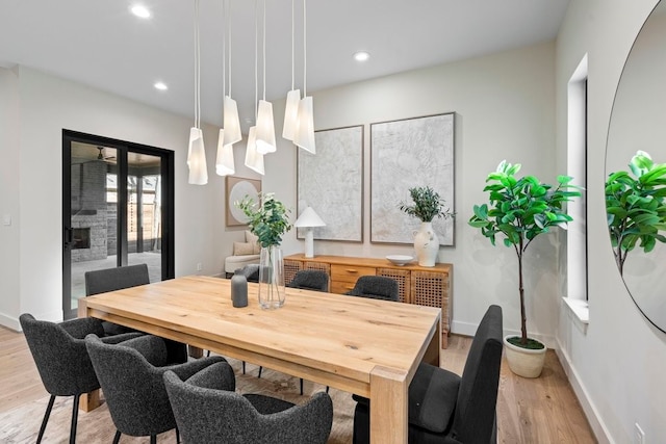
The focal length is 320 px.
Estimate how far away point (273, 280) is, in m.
1.865
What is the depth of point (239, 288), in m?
1.883
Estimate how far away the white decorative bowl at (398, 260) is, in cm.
329.5
